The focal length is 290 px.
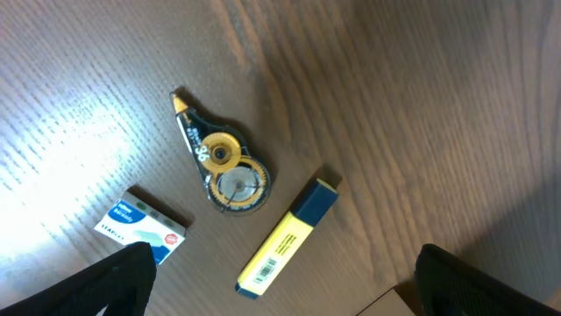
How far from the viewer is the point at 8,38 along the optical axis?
162 mm

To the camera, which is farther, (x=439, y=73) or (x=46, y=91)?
(x=439, y=73)

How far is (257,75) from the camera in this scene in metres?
0.197

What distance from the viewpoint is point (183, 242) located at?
0.223 meters

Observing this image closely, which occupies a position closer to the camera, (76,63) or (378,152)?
(76,63)

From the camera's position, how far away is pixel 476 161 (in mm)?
260

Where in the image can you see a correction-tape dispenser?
(222, 165)

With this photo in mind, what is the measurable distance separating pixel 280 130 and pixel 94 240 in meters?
0.159

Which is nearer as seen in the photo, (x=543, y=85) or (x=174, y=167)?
(x=174, y=167)

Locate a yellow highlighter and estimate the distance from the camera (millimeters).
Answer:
[287, 237], 224 millimeters

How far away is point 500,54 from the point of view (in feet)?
0.759

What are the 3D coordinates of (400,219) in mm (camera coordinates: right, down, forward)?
(108, 56, 262)

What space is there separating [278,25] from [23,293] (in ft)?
0.880

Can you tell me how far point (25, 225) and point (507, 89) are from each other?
390 millimetres

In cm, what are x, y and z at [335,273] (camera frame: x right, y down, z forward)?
(4.8, 10.7, 26.5)

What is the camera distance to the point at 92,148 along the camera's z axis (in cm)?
18.9

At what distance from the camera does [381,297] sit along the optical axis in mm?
283

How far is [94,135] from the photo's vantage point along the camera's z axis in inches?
7.36

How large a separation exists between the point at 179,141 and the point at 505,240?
340 millimetres
